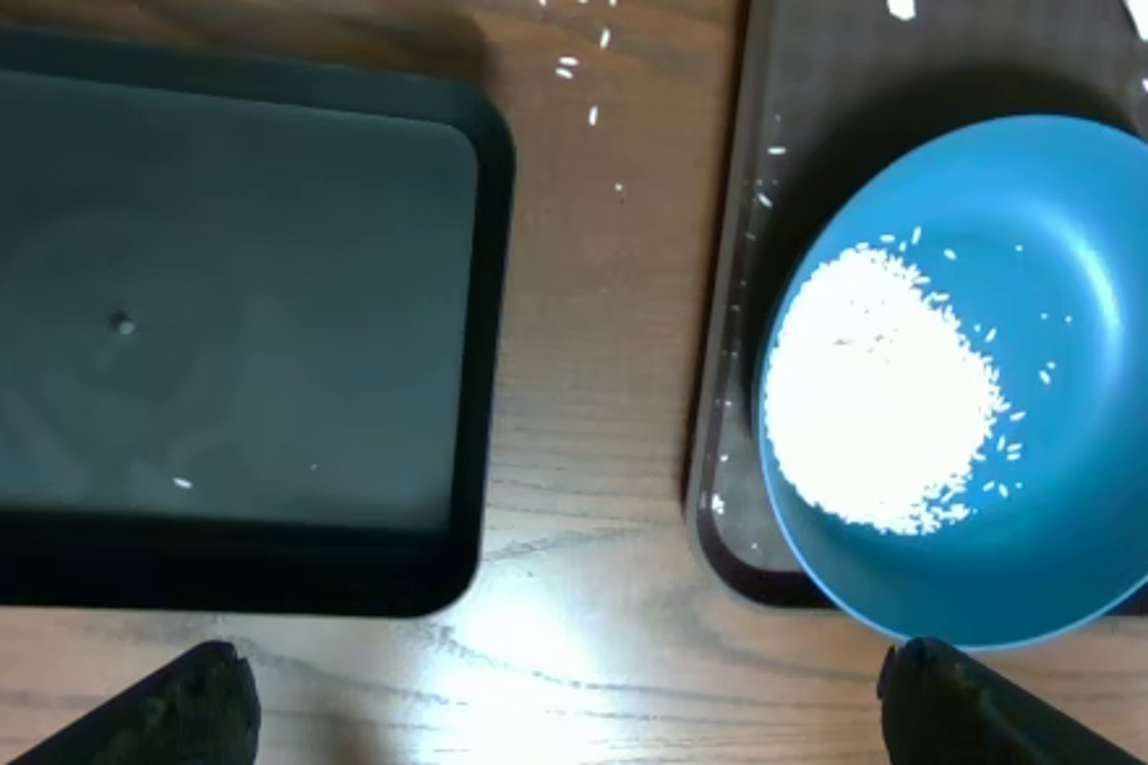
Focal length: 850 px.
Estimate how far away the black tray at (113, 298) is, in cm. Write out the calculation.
Actual span ≈ 18.7 cm
Opposite edges: (102, 604), (118, 45)
Apparent span = √((118 − 102)² + (604 − 45)²) = 559 px
Depth = focal length × actual span ÷ apparent span = 850 × 18.7 ÷ 559 = 28.4 cm
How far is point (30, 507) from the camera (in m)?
0.307
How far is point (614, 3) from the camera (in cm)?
30.9
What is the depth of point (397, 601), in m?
0.312
